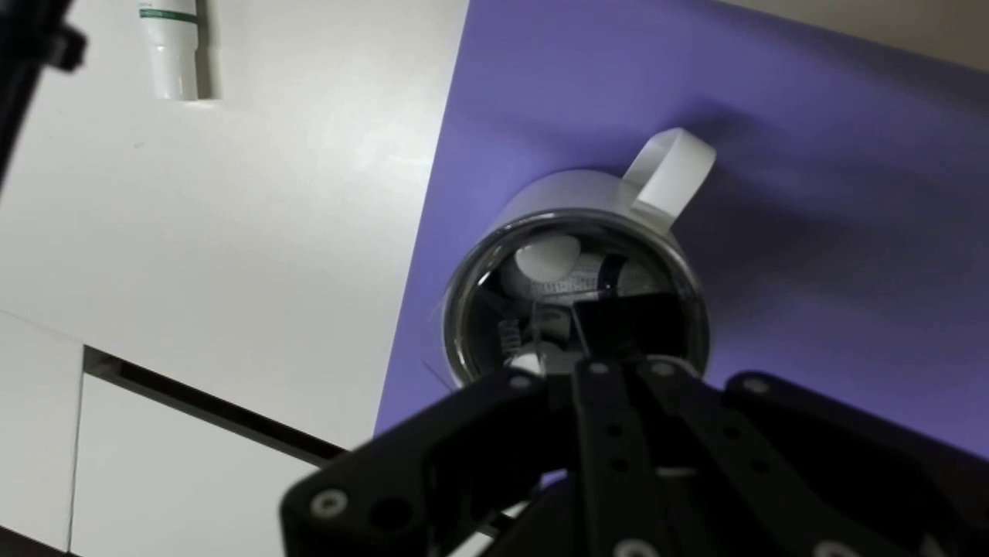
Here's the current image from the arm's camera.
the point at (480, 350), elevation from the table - 0.094 m
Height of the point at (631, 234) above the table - 0.092 m
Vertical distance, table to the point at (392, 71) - 0.000 m
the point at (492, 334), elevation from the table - 0.091 m
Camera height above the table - 0.264 m
